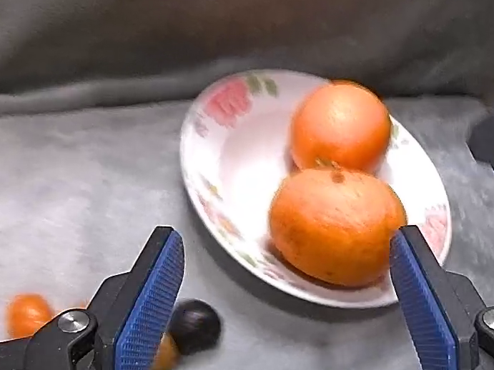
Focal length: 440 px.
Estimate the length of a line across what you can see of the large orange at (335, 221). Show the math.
Real size ≈ 5.5 cm
Edges: (313, 277), (355, 171)
Apparent size = √((355 − 313)² + (277 − 171)²) = 114 px
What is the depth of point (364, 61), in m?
0.359
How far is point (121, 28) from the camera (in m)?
0.243
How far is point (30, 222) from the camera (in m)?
0.195
